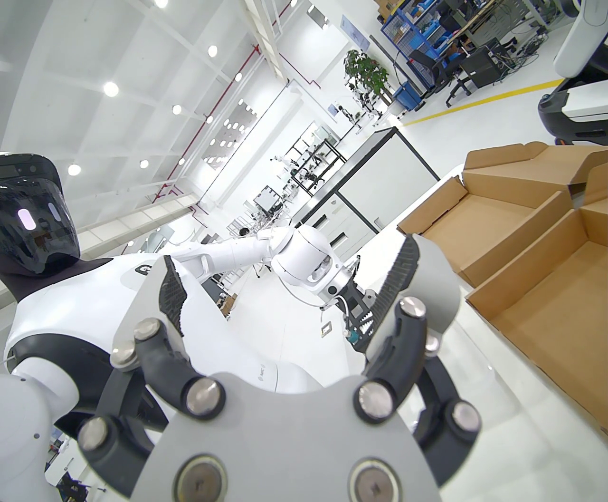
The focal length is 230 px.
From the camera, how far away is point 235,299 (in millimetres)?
4829

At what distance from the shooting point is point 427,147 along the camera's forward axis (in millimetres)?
2994

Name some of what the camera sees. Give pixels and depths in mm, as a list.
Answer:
- potted plant (365, 66): 3714 mm

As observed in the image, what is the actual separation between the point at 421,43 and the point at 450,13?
0.816 meters

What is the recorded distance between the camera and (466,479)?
24.8 cm

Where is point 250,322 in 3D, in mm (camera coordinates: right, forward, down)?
(-690, 3757, 1280)

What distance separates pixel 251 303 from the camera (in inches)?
170.69

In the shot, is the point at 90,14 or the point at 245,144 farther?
the point at 245,144

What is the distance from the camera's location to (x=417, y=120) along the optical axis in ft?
13.371

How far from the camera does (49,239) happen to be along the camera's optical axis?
390 millimetres

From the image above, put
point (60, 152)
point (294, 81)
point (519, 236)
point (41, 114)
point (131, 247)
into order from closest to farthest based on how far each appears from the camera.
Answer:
point (519, 236), point (41, 114), point (60, 152), point (294, 81), point (131, 247)

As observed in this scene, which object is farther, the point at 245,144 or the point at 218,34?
the point at 245,144

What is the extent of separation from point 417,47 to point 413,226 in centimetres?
486.9

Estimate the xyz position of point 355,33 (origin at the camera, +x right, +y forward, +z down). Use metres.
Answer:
(1.206, 4.008, -3.968)

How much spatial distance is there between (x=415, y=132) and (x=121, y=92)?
478.3 centimetres

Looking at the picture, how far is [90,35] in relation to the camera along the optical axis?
257.6 cm

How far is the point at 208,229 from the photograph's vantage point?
6.013 m

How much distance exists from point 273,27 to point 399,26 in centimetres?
276.6
